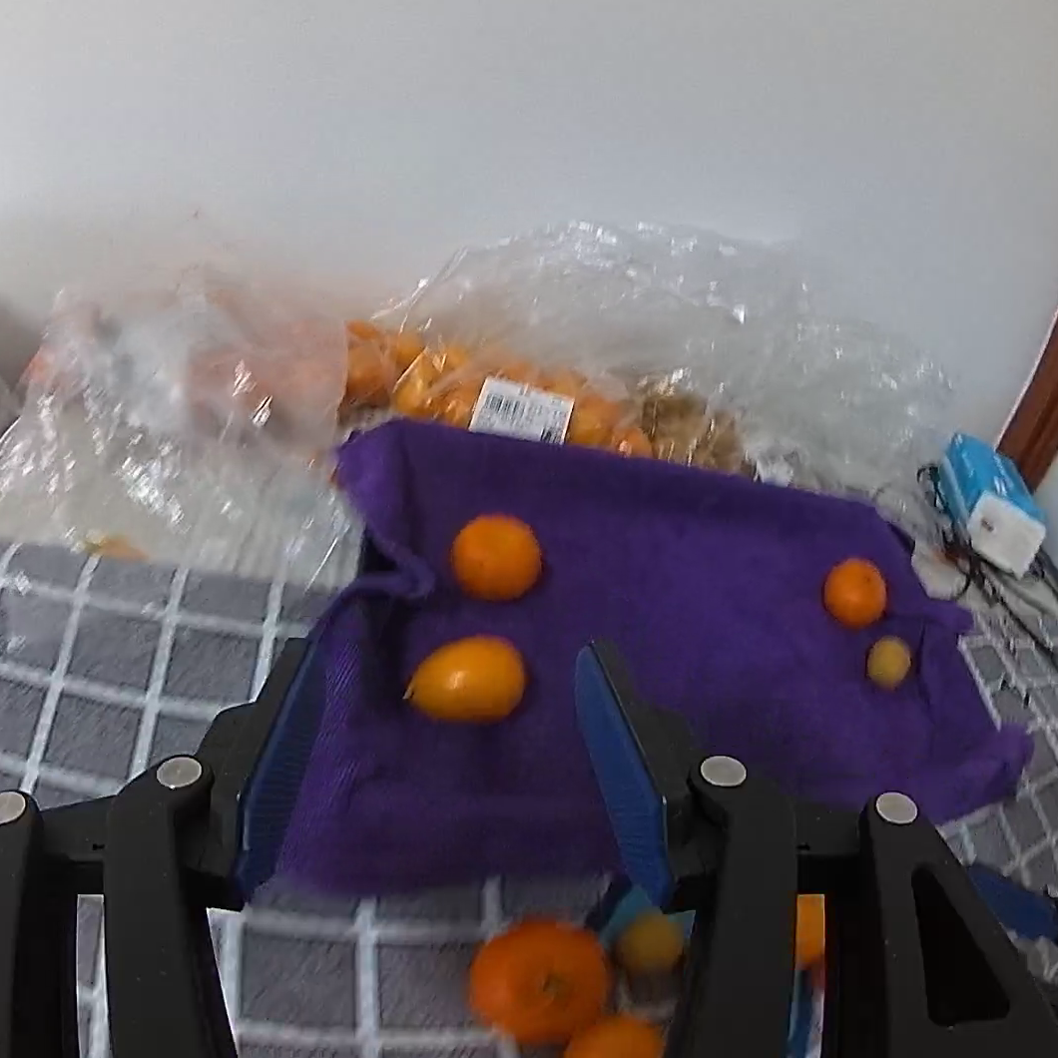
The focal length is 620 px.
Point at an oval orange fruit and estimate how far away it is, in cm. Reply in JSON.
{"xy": [468, 681], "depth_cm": 21.2}
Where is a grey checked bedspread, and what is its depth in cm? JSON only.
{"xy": [12, 704], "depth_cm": 18.7}
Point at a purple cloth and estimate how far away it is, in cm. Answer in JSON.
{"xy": [661, 654], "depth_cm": 26.7}
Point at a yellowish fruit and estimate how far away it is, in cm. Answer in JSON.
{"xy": [887, 661], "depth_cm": 25.9}
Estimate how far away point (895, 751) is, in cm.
23.1
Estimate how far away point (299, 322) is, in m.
0.339
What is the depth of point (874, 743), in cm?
23.4
